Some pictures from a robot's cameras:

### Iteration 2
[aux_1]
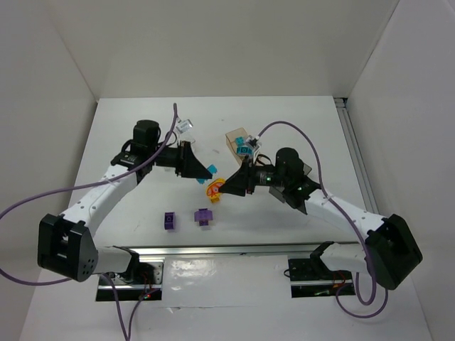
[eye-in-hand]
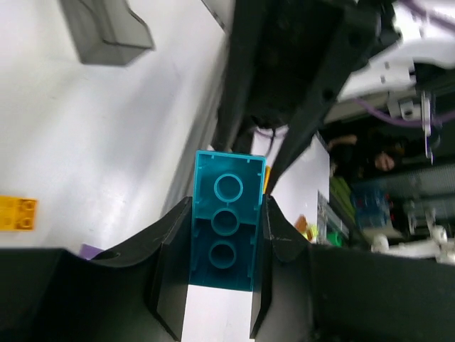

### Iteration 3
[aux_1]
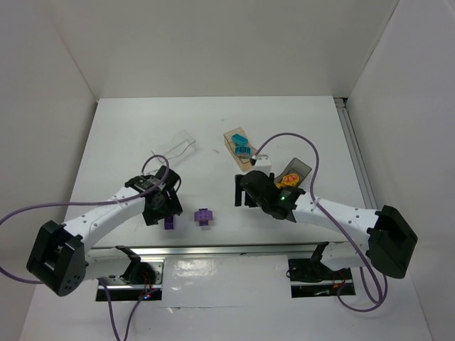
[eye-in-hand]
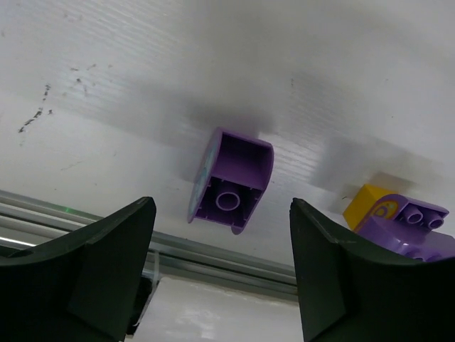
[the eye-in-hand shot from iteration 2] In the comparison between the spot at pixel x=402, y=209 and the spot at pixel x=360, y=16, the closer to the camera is the spot at pixel x=360, y=16.
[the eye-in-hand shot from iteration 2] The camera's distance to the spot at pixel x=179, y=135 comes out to 0.478 m.
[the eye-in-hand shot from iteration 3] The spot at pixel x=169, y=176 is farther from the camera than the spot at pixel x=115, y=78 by 0.038 m.
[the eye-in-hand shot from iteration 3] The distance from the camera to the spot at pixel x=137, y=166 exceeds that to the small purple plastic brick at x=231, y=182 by 0.035 m.
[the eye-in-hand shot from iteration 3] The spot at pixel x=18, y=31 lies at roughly 0.140 m from the camera.
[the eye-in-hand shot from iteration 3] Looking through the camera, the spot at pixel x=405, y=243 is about 0.155 m away.
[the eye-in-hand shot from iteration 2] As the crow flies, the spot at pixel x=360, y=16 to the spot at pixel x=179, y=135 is 0.365 m.
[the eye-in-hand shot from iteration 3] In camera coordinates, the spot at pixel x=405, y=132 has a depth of 0.179 m.
